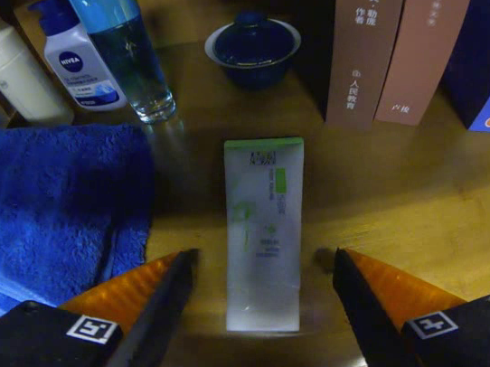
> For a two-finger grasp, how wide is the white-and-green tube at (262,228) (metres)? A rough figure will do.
0.04
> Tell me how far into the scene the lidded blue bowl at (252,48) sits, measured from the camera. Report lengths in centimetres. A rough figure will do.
20
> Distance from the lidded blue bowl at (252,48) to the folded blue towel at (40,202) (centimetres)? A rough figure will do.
18
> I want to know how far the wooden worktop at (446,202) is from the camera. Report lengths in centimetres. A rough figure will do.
16
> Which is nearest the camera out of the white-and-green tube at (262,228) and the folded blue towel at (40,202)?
folded blue towel
